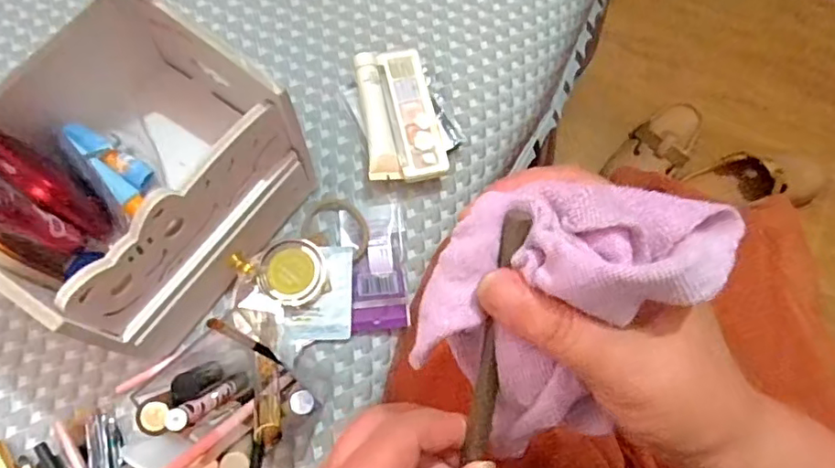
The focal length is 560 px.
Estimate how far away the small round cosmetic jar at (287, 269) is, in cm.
40.6
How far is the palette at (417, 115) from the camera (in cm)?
44.3
